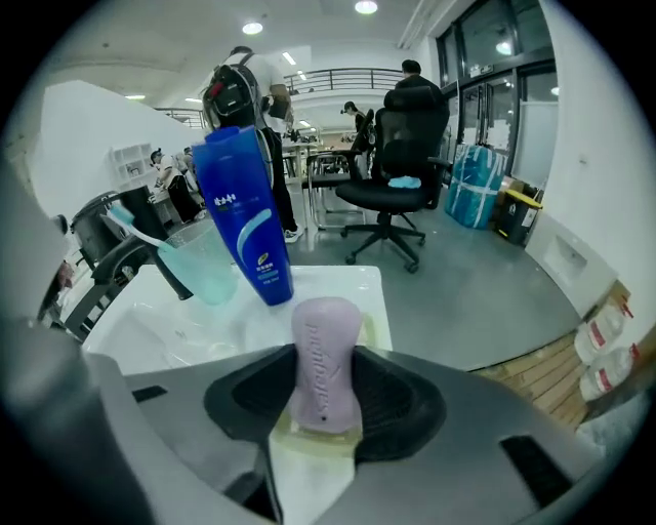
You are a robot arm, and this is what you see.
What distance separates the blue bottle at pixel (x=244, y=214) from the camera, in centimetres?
Its depth is about 11.2 cm.
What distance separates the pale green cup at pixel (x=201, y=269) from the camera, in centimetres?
Its depth is about 14.7 cm.
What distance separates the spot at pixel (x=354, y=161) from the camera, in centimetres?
Its depth is about 93.0 cm.
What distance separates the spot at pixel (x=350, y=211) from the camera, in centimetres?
Its depth is about 169.2 cm.
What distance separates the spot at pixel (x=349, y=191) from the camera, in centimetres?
Its depth is about 80.1 cm.
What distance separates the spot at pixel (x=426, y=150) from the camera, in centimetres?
Its depth is about 71.0 cm.
